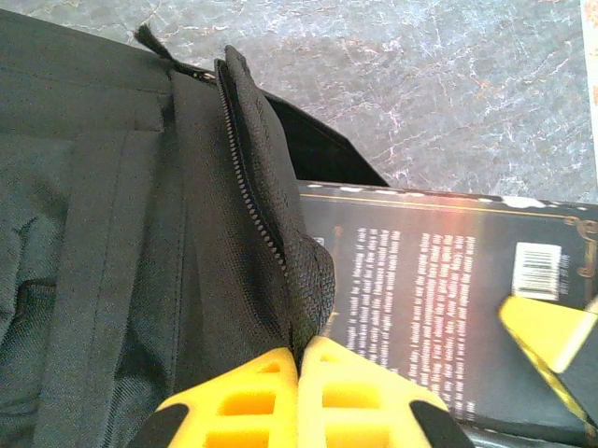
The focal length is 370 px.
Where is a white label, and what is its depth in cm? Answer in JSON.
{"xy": [536, 260], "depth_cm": 20.2}
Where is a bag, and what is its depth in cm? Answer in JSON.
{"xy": [161, 263], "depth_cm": 23.4}
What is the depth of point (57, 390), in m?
0.21
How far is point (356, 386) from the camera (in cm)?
7.1
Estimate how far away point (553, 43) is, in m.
0.53
